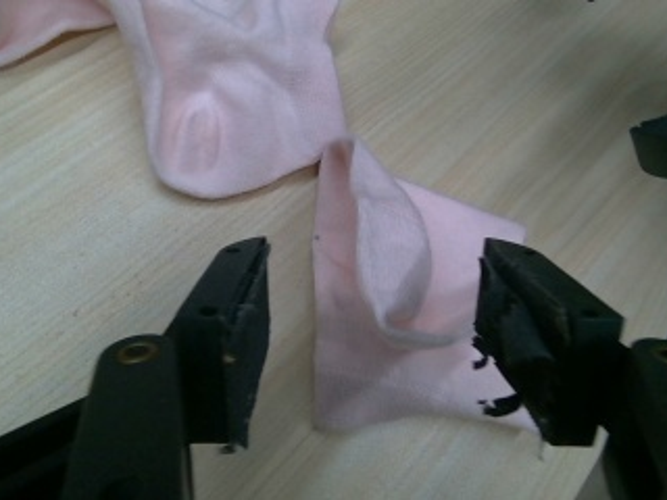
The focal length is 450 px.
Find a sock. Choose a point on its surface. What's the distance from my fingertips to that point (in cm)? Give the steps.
Where the fingertips would meet: pixel (374, 280), depth: about 11.4 cm
Sock: pixel (232, 57), depth: about 15.1 cm
Ahead = object depth - fingertip depth = 15.1 - 11.4 = 3.7 cm
Right of the fingertips: about -4.4 cm
Down from the fingertips: about -7.2 cm
Straight-line distance = sqrt(ahead^2 + right^2 + down^2) = sqrt(3.7^2 + (-4.4)^2 + (-7.2)^2) = 9.2 cm
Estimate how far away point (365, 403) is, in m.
0.141
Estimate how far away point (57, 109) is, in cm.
15.2
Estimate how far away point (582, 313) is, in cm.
7.2
